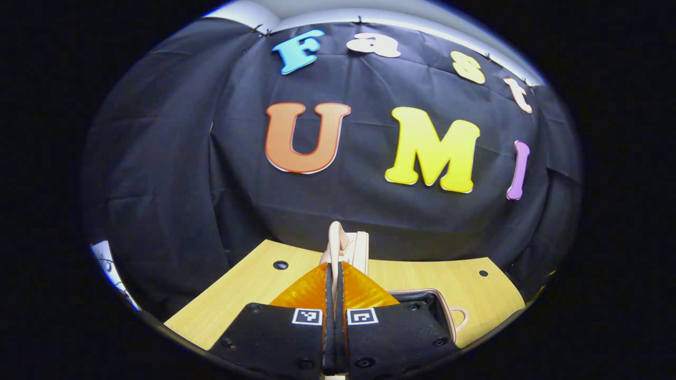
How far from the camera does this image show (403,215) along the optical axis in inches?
20.52

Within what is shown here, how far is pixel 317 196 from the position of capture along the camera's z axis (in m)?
0.555

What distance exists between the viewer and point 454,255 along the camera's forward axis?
1.751ft

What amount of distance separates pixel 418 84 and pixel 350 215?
603 mm

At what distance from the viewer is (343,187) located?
538 mm

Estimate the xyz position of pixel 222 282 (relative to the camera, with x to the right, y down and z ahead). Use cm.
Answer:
(-32.5, 29.3, 32.4)

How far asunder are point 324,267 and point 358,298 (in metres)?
0.053

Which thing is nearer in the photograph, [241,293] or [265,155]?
[241,293]

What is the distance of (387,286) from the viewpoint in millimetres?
435

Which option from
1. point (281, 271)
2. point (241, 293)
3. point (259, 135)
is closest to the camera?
point (241, 293)

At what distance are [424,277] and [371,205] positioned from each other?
14.49 inches

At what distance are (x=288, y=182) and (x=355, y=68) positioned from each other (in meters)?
0.557

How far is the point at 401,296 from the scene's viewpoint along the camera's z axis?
0.330m

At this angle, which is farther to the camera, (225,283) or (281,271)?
(281,271)

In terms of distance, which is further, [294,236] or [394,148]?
[294,236]

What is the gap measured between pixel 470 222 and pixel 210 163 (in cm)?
106.2

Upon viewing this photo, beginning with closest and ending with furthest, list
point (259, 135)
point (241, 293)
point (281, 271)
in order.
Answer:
point (241, 293) < point (281, 271) < point (259, 135)

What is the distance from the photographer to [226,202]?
58.9 cm

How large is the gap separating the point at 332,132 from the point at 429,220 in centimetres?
47.4

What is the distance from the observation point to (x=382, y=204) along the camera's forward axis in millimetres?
527

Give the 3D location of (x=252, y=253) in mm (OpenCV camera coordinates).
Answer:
(-305, 250, 511)

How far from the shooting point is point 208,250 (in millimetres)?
506

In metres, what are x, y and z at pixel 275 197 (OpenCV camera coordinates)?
(-0.222, 0.023, 0.575)
